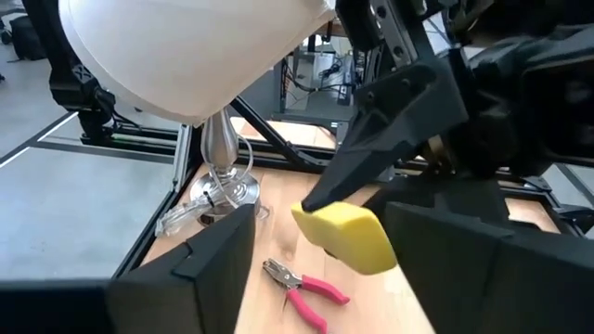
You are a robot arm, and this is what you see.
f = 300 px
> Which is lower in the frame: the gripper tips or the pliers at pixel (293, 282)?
The pliers at pixel (293, 282).
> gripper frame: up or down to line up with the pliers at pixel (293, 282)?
Down.
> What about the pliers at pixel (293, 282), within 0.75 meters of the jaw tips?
Yes.
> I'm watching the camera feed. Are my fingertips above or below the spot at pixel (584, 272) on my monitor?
Above.
